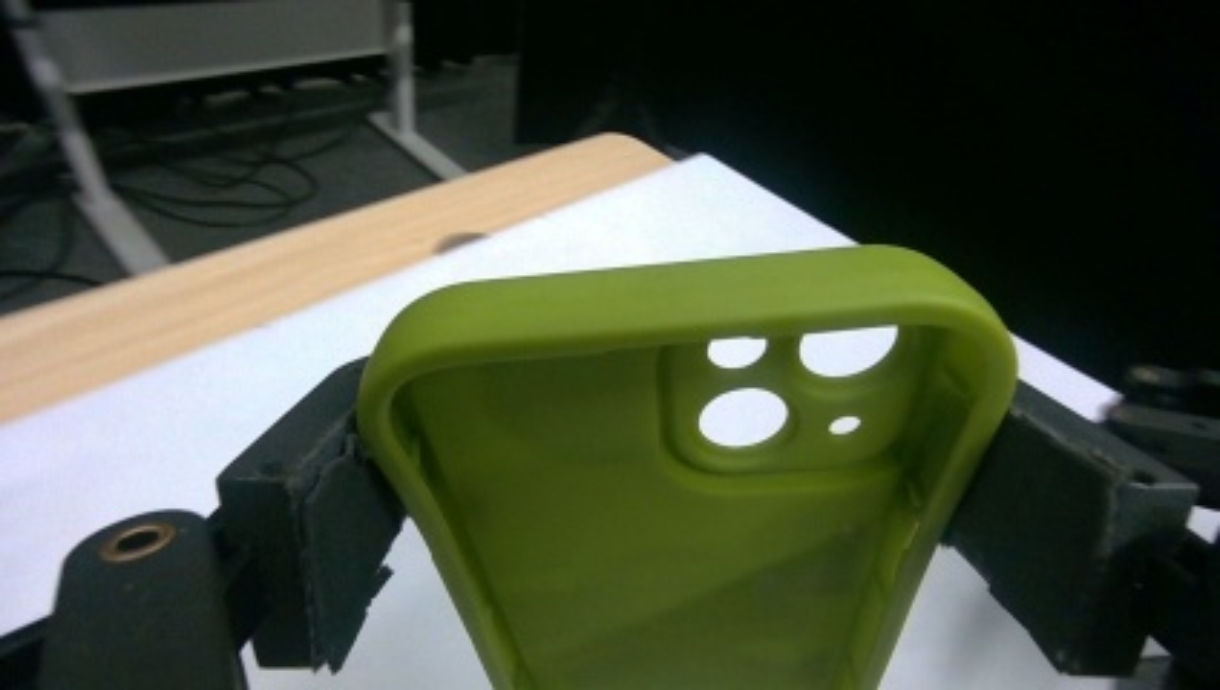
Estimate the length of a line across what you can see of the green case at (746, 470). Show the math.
Physical size ≈ 7.3 cm
Edges: (391, 480), (972, 464)
Size in the image = √((972 - 391)² + (480 - 464)²) = 581 px
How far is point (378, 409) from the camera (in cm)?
7.0
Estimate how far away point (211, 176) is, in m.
1.49
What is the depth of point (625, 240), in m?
0.44
